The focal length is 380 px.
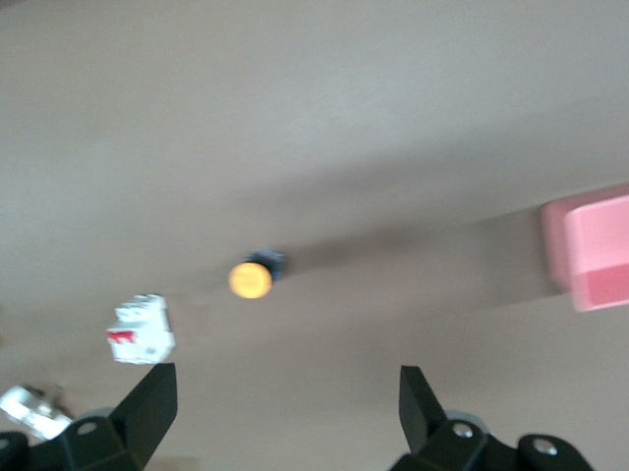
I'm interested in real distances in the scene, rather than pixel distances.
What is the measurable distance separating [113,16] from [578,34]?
1.634ft

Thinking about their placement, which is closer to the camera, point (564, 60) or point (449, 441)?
point (449, 441)

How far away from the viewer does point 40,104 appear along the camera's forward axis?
456mm

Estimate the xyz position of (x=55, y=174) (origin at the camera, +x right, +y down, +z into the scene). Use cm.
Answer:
(-33.1, -8.0, 47.7)

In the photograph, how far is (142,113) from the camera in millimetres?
447

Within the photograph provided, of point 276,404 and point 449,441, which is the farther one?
point 276,404

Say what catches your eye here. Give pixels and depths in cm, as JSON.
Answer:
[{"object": "yellow button", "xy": [250, 281], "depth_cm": 40.1}]

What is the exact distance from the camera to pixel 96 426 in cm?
10.8

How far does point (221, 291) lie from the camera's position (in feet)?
1.624

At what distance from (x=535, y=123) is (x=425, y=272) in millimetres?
204

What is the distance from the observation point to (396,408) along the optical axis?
512mm

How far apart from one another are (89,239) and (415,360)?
1.486ft

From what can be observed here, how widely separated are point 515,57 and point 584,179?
154 mm

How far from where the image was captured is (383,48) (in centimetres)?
40.4

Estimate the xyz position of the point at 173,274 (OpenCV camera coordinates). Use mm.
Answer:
(-187, 49, 495)

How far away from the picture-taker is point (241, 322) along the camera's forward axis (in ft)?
1.650

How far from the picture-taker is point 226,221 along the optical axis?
0.470 meters

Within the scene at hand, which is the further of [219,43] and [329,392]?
[329,392]
